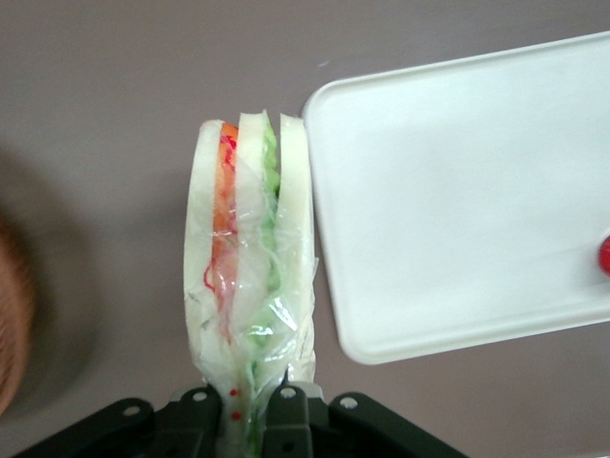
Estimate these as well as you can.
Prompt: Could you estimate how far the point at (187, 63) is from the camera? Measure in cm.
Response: 32 cm

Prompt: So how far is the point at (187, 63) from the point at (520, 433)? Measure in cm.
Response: 50 cm

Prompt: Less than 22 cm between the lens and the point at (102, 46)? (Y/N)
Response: N

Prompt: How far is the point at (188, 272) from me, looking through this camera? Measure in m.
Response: 0.13 m

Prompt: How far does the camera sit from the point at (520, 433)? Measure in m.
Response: 0.40 m

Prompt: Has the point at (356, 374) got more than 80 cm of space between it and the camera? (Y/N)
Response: N

